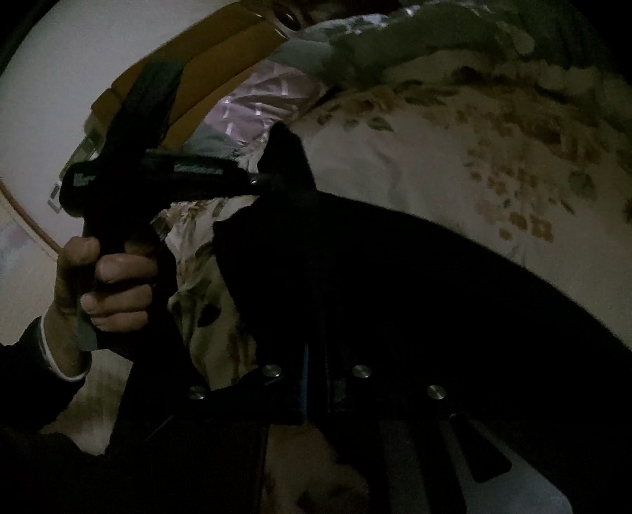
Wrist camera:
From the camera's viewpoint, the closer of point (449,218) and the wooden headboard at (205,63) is point (449,218).
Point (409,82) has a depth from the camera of 16.5 in.
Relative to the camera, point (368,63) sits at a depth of 17.8 in.
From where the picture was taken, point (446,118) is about 11.3 in away.
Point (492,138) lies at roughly 8.6 in from the camera.
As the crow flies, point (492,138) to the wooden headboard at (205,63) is 38.2 in.
